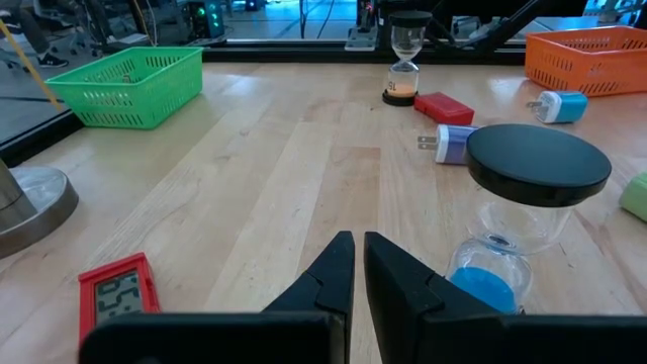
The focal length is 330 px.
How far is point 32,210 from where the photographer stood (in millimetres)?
231

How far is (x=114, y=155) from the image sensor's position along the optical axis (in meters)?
0.326

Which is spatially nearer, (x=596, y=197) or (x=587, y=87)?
(x=596, y=197)

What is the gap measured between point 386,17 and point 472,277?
0.497 m

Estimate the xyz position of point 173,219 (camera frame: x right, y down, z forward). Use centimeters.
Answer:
(-11.4, 2.5, 24.3)

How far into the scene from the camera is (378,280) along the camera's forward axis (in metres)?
0.085

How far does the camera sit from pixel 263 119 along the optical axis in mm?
381

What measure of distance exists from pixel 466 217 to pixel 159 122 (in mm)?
342

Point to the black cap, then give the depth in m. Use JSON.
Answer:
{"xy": [538, 163], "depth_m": 0.110}

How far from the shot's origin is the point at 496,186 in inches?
4.34

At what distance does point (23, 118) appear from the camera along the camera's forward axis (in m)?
2.454

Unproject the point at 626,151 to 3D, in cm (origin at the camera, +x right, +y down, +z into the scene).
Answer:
(27.3, -3.2, 29.5)

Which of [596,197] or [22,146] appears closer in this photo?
[596,197]

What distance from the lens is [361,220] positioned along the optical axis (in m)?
0.236

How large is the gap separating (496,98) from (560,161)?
336mm

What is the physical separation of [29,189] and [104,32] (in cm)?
408.9

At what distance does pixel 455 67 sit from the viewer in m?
0.510

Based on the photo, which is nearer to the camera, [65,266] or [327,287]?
[327,287]
